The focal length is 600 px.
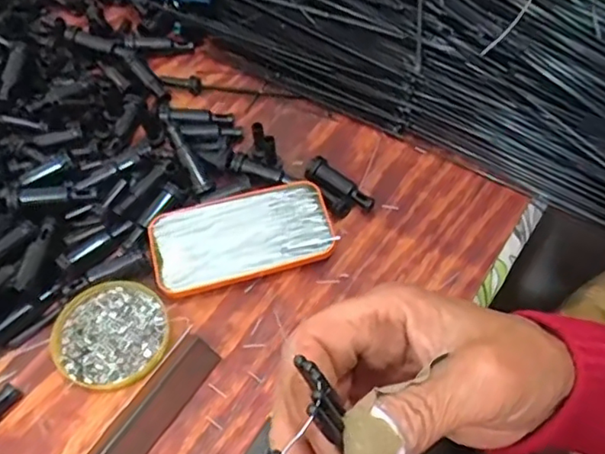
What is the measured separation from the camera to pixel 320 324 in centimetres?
21.9

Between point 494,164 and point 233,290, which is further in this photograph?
point 494,164

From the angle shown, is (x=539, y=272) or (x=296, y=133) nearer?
(x=296, y=133)

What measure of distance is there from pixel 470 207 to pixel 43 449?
0.386 m

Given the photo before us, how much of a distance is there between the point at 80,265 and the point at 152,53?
0.878 ft

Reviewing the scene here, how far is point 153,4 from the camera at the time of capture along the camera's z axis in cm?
65.5

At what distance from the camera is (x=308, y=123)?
1.980 feet

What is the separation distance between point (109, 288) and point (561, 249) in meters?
0.825

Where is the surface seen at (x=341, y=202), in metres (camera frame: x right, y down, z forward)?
(0.035, -0.021, 0.528)

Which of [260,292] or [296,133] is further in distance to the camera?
[296,133]

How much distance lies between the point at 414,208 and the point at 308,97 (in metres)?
0.168

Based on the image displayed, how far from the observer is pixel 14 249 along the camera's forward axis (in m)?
0.502

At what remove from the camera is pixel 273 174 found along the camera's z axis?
1.785 feet

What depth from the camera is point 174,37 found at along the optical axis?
2.161 ft

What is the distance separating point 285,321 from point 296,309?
0.014m

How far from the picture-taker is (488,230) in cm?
52.0

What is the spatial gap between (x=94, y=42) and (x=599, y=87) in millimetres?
502

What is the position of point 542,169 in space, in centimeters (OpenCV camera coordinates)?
(22.5, -5.5, 54.5)

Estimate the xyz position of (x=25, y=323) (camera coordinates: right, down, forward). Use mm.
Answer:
(-207, 73, 477)

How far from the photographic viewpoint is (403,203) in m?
0.535

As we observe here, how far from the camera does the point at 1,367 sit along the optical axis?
18.71 inches

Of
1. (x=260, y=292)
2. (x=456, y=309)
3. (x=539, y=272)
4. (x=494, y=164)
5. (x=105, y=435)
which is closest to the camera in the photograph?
(x=456, y=309)

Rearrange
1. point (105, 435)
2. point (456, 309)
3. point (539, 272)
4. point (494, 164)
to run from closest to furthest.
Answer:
point (456, 309), point (105, 435), point (494, 164), point (539, 272)
